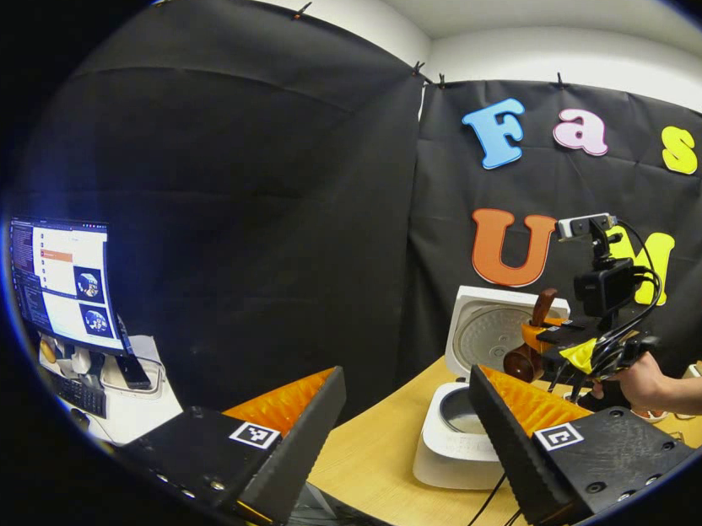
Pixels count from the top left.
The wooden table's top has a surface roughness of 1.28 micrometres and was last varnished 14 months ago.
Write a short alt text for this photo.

Two grippers work near an open white appliance on a wooden table, with colourful letters on a black curtain behind.

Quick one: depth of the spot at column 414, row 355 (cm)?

about 101.9 centimetres

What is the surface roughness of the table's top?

1.28 micrometres

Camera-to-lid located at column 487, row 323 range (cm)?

about 43.7 centimetres

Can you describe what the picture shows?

A fisheye view past two gripper jaws shows a wooden table with an open white appliance, a hand holding another gripper with a camera on it, a lit monitor at the left, and large coloured letters on black cloth.

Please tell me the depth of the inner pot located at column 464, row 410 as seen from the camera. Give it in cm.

about 46.8 centimetres

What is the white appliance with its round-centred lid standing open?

A rice cooker

